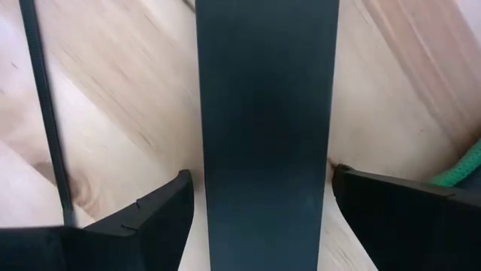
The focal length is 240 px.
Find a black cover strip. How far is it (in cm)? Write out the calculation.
Location: (266, 40)
Endpoints: (203, 135), (328, 135)
Size in pixels = 328 − 203 = 125 px
Actual size ≈ 4.7 cm
Distance = focal length × actual size / size in pixels = 240 × 4.7 / 125 = 9.0 cm
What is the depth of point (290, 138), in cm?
9.1
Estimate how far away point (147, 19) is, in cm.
8.8
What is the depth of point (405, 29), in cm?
9.5
